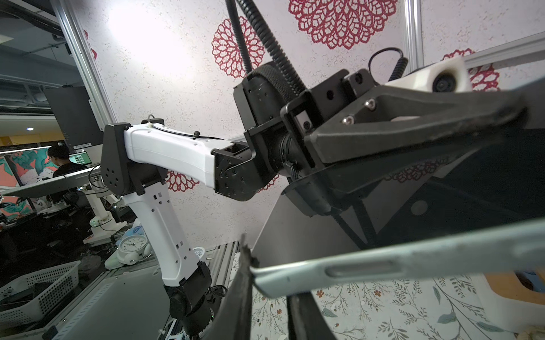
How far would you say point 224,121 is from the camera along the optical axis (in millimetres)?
668

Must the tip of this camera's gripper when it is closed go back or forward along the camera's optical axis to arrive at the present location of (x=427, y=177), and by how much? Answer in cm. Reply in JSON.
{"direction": "back", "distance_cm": 2.1}

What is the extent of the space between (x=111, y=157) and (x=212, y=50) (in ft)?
1.51

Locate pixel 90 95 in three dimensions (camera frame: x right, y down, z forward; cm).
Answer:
(-58.3, -21.5, 61.5)

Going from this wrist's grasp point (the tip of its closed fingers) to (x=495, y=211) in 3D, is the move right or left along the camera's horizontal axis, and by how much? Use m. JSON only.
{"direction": "right", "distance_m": 0.058}

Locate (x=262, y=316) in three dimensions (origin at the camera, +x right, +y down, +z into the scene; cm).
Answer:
(-1.9, 32.7, 44.4)

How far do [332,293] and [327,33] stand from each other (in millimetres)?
707

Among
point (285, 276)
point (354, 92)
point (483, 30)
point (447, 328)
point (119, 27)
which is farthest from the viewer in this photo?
point (119, 27)

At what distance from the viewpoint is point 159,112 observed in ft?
2.15

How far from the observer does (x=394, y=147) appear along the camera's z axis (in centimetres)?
9.9

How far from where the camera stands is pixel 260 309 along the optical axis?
1.514ft

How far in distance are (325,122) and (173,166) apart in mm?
245

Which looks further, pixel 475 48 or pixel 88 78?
pixel 88 78

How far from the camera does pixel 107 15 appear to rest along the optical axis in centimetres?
58.8

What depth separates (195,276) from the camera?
404 millimetres

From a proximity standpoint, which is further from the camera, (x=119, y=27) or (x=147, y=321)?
(x=119, y=27)

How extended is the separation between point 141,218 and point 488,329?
63.5 centimetres

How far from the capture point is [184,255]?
38.7 cm

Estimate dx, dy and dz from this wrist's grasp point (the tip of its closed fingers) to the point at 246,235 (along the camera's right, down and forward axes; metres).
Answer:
(-0.095, 0.210, 0.672)

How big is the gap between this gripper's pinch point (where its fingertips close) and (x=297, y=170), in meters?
0.12

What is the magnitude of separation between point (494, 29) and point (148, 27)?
0.91 m

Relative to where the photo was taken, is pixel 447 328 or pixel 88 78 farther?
pixel 88 78

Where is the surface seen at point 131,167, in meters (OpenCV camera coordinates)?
(-0.237, 0.002, 0.326)

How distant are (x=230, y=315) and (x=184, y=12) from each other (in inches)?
30.22

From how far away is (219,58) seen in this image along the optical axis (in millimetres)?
624

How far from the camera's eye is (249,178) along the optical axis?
0.754ft

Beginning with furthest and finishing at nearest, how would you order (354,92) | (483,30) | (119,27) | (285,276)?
(119,27)
(483,30)
(354,92)
(285,276)
